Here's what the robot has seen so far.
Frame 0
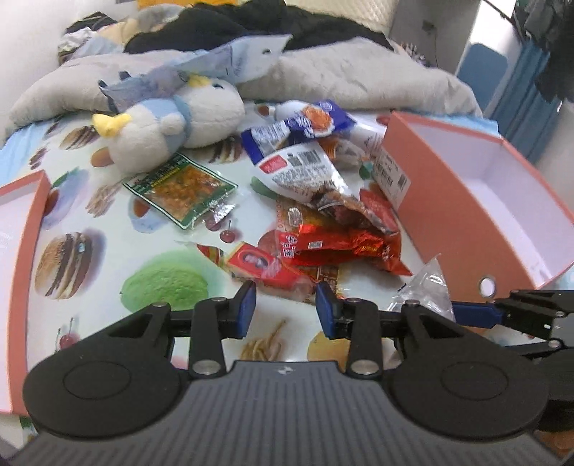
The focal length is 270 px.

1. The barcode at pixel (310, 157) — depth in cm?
Approx. 37.4 centimetres.
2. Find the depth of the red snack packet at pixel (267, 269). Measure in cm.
Approx. 27.1 centimetres.
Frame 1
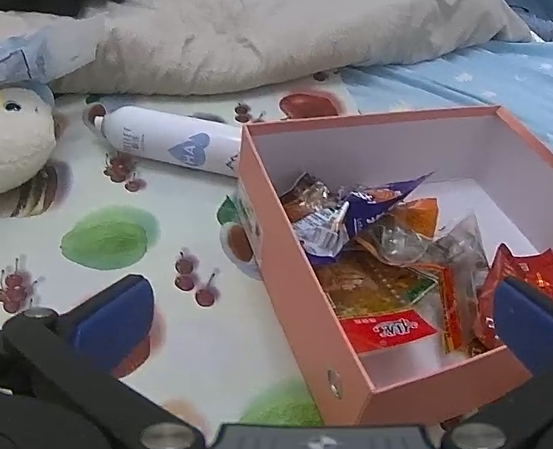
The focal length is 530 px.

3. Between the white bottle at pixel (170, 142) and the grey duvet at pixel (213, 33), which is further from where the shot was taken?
The grey duvet.
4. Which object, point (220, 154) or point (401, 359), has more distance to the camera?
Point (220, 154).
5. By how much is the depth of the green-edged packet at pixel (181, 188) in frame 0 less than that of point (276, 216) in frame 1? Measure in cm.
11.6 centimetres.
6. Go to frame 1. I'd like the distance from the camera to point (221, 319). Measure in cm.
Approx. 49.4 centimetres.
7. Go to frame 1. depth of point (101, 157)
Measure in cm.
Approx. 63.1 centimetres.
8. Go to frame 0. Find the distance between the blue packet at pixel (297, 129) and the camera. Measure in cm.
Approx. 37.4 centimetres.
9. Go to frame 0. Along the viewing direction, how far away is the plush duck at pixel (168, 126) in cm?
Approx. 30.5 centimetres.
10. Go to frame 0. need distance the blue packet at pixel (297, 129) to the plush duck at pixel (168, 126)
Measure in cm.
Approx. 18.2 centimetres.
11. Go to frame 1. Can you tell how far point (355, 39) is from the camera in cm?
Approx. 77.6 centimetres.
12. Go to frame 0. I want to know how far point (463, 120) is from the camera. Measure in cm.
Approx. 74.2 centimetres.
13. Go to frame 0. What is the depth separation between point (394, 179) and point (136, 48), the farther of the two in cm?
Approx. 20.9 centimetres.
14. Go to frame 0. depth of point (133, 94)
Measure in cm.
Approx. 31.6 centimetres.
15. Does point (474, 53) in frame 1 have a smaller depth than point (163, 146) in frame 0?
Nope.
